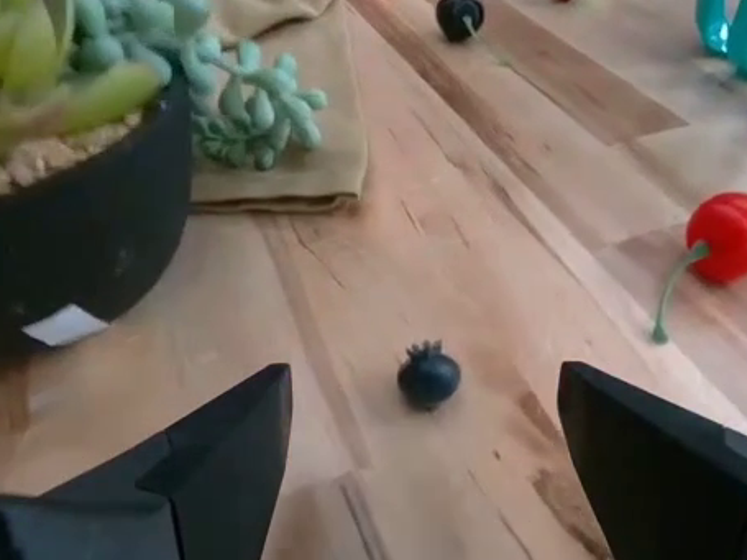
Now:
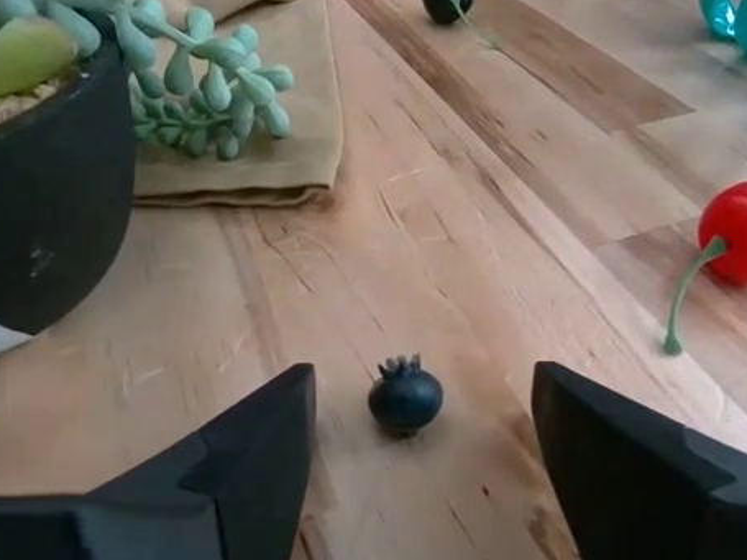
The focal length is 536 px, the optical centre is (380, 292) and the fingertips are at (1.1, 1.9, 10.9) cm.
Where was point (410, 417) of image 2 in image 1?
[432, 393]
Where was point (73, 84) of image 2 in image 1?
[153, 114]
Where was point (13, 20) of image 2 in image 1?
[114, 66]
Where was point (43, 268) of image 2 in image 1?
[126, 266]
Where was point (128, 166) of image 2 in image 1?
[187, 181]
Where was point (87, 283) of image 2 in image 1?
[150, 280]
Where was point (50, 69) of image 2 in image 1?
[138, 103]
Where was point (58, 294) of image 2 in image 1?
[128, 289]
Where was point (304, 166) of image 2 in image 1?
[334, 176]
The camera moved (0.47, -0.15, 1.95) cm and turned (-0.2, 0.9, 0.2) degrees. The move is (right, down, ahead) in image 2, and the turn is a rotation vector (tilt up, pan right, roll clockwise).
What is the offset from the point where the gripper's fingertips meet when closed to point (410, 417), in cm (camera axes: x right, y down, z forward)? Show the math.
Match in image 1: (432, 393)
Lens distortion: small
Corrected for the turn = (432, 393) rotated by (0.2, -0.9, -0.2) degrees = (424, 391)
Disparity in y = 391 - 417 = -26 px
Pixels from centre = 391 - 292 = 99 px
Depth = (focal length · move down - pixels from centre · move ahead) / disparity = (536 · (-0.15) - 99 · 1.95) / (-26) = (-80.4 - 193.05) / (-26) = -273.45 / (-26) = 10.5 cm
Right of the camera = (x - centre x) · depth / focal length = (410 - 380) · 10.5 / 536 = 0.6 cm
Down from the camera = (y - centre y) · depth / focal length = (417 - 292) · 10.5 / 536 = 2.4 cm
From the fingertips = (right, down, depth) - fingertips = (0.6, 2.4, 10.5) - (1.1, 1.9, 10.9) = (-0.5, 0.5, -0.4) cm
Between the fingers? yes
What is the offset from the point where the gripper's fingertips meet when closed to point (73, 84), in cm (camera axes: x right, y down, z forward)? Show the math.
Match in image 1: (153, 114)
Lens distortion: small
Corrected for the turn = (153, 114) rotated by (0.2, -0.9, -0.2) degrees = (142, 112)
Disparity in x = 142 - 73 = 69 px
Pixels from centre = 142 - 380 = -238 px
Depth = (focal length · move right - pixels from centre · move ahead) / disparity = (536 · 0.47 - (-238) · 1.95) / 69 = (251.92 - (-464.1)) / 69 = 716.02 / 69 = 10.4 cm
Right of the camera ≈ -6.1 cm
Down from the camera ≈ -4.1 cm
From the fingertips = (right, down, depth) - fingertips = (-6.1, -4.1, 10.4) - (1.1, 1.9, 10.9) = (-7.2, -6.0, -0.5) cm
Between the fingers? no
